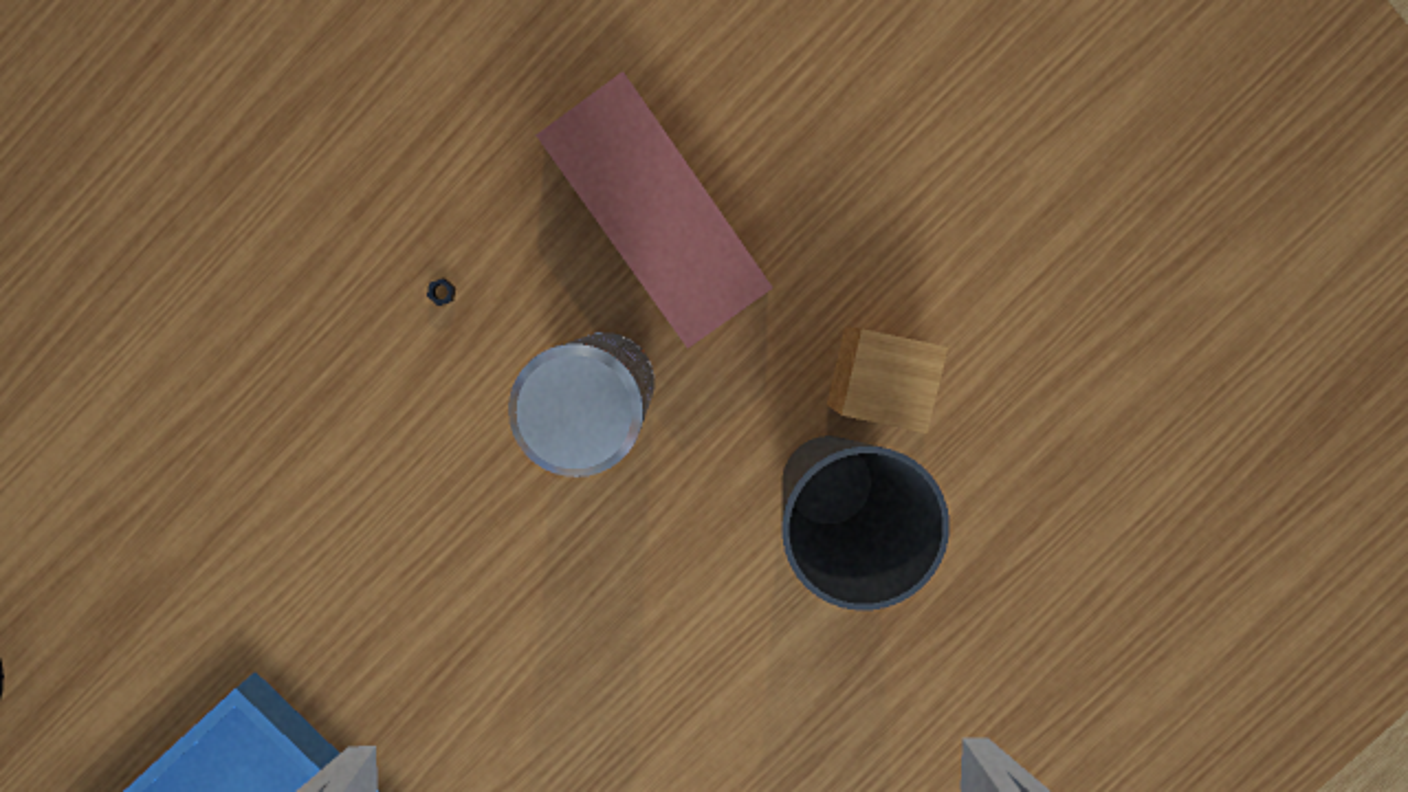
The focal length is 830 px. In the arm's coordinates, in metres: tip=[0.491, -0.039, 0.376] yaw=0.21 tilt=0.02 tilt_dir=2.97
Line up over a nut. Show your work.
Nut: at (449, 291)
Spot straight below the gripper: (682, 413)
Gap right in the picture ≈ -0.124 m
Gap up in the picture ≈ 0.066 m
Picture right, in the arm's axes = (cos(yaw), sin(yaw)) = (cos(0.21), sin(0.21)) = (0.978, 0.208)
Picture up, in the arm's axes = (-sin(yaw), cos(yaw)) = (-0.208, 0.978)
Move = gap right · picture right + gap up · picture up = -0.124 · (0.978, 0.208) + 0.066 · (-0.208, 0.978) = (-0.135, 0.039) m
New position = tip + move = (0.491, -0.039) + (-0.135, 0.039) = (0.356, 0.000) m
Length of the move = √((-0.135)² + 0.039²) = 0.141 m
Lined up before moving (within 0.02 m)? 0.141 ≥ 0.02, so no
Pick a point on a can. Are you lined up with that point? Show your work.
Can: at (581, 403)
Spot straight below the gripper: (682, 413)
Gap right in the picture ≈ -0.039 m
Gap up in the picture ≈ 0.020 m
Picture right, in the arm's axes = (cos(yaw), sin(yaw)) = (cos(0.21), sin(0.21)) = (0.978, 0.208)
Picture up, in the arm's axes = (-sin(yaw), cos(yaw)) = (-0.208, 0.978)
Move = gap right · picture right + gap up · picture up = -0.039 · (0.978, 0.208) + 0.020 · (-0.208, 0.978) = (-0.042, 0.011) m
New position = tip + move = (0.491, -0.039) + (-0.042, 0.011) = (0.449, -0.028) m
Length of the move = √((-0.042)² + 0.011²) = 0.043 m
Lined up (within 0.02 m)? 0.043 ≥ 0.02, so no
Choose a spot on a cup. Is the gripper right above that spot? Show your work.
Cup: at (861, 522)
Spot straight below the gripper: (682, 413)
Gap right in the picture ≈ 0.098 m
Gap up in the picture ≈ -0.059 m
Picture right, in the arm's axes = (cos(yaw), sin(yaw)) = (cos(0.21), sin(0.21)) = (0.978, 0.208)
Picture up, in the arm's axes = (-sin(yaw), cos(yaw)) = (-0.208, 0.978)
Move = gap right · picture right + gap up · picture up = 0.098 · (0.978, 0.208) + (-0.059) · (-0.208, 0.978) = (0.108, -0.037) m
New position = tip + move = (0.491, -0.039) + (0.108, -0.037) = (0.599, -0.076) m
Length of the move = √(0.108² + (-0.037)²) = 0.114 m
Lined up (within 0.02 m)? 0.114 ≥ 0.02, so no
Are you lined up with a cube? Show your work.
Cube: at (887, 379)
Spot straight below the gripper: (682, 413)
Gap right in the picture ≈ 0.103 m
Gap up in the picture ≈ 0.023 m
Picture right, in the arm's axes = (cos(yaw), sin(yaw)) = (cos(0.21), sin(0.21)) = (0.978, 0.208)
Picture up, in the arm's axes = (-sin(yaw), cos(yaw)) = (-0.208, 0.978)
Move = gap right · picture right + gap up · picture up = 0.103 · (0.978, 0.208) + 0.023 · (-0.208, 0.978) = (0.096, 0.044) m
New position = tip + move = (0.491, -0.039) + (0.096, 0.044) = (0.587, 0.005) m
Length of the move = √(0.096² + 0.044²) = 0.106 m
Lined up (within 0.02 m)? 0.106 ≥ 0.02, so no
